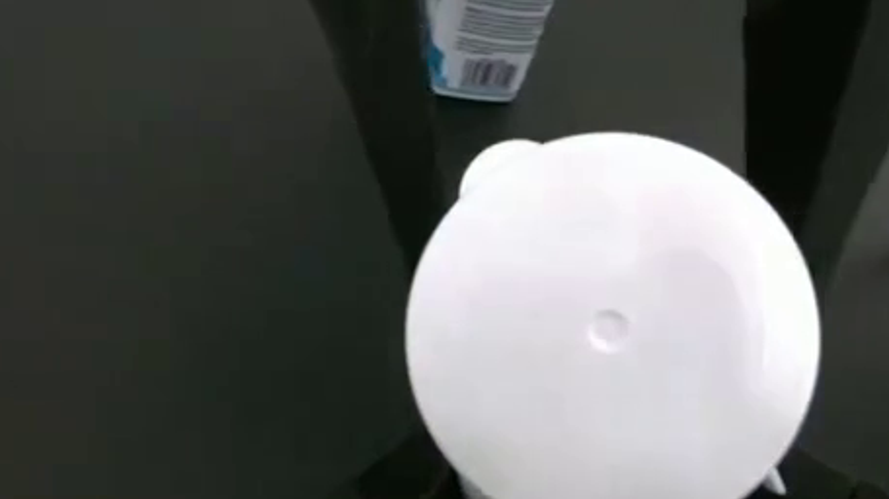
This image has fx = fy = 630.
**Question:** Suppose one were moved onto the camera's line of sight to the other, both keeping their distances. Which of the white bottle at <488, 0> or the white cap at <615, 326> would do the blocking?
**Answer:** The white cap.

**Question:** Zoomed in at the top of this image and scrolling down, which of the white bottle at <488, 0> or the white cap at <615, 326> comes into view first?
**Answer:** The white bottle.

**Question:** If the white cap at <615, 326> had to be moved to sit on the centre marker, should it go right or left?
**Answer:** Left.

